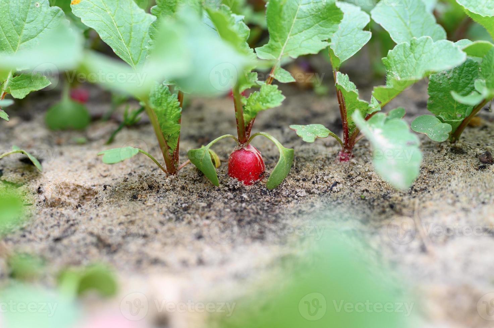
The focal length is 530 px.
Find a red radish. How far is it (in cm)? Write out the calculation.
Location: (246, 165)
Opposite edges: (238, 149), (255, 182)
Size in pixels = √((255 - 238)² + (182 - 149)²) = 37 px
Real size ≈ 2.4 cm
Distance from the camera = focal length · real size / size in pixels = 530 · 2.4 / 37 = 34.4 cm
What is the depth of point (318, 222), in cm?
30.8
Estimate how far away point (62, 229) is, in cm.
30.8
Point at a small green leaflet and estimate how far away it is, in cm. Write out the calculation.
Location: (416, 64)
Opposite edges: (372, 91), (454, 44)
Size in pixels = √((454 - 372)² + (91 - 44)²) = 95 px
Real size ≈ 5.7 cm
Distance from the camera = focal length · real size / size in pixels = 530 · 5.7 / 95 = 31.8 cm
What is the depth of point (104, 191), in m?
0.349
